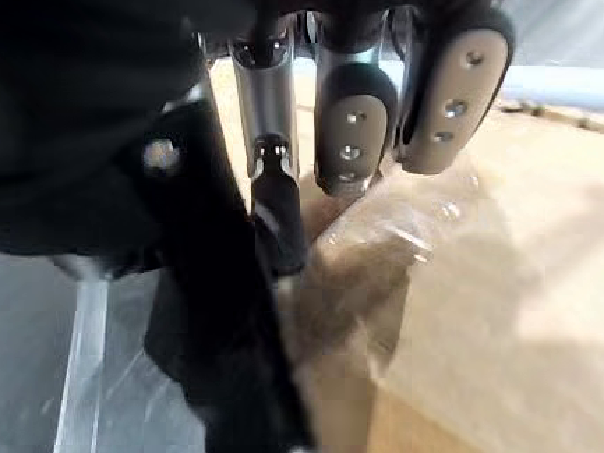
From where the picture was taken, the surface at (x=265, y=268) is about 96 mm away.
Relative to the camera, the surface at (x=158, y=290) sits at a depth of 141 mm.
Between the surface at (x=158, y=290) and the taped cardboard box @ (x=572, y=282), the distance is 137 mm.
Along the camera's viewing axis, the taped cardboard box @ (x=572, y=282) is 140 mm out.
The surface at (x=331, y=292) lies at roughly 159 mm from the camera.
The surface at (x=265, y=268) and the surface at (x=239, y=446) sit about 36 mm from each other.
